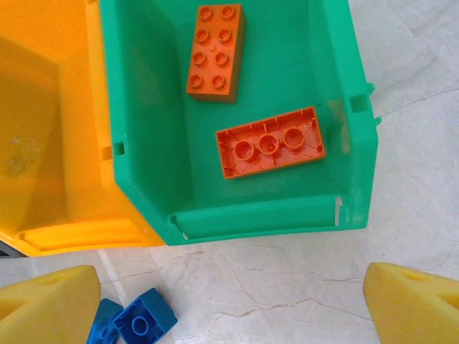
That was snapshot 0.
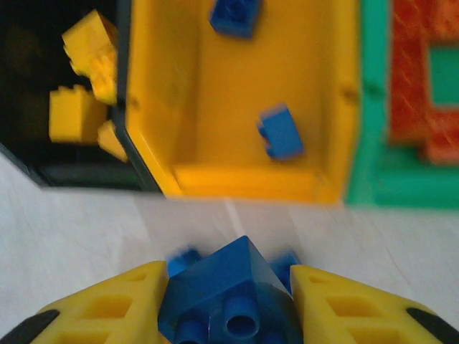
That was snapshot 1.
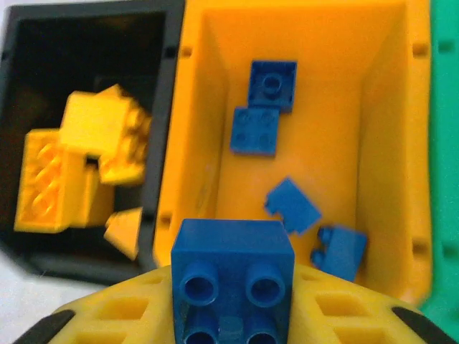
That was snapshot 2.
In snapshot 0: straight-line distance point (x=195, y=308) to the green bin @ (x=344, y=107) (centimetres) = 17.4
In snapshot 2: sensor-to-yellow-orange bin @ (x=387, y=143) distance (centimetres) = 14.3
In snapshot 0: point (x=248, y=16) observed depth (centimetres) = 20.7
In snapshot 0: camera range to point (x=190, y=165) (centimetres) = 21.1
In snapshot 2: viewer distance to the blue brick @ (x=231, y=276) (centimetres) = 7.0
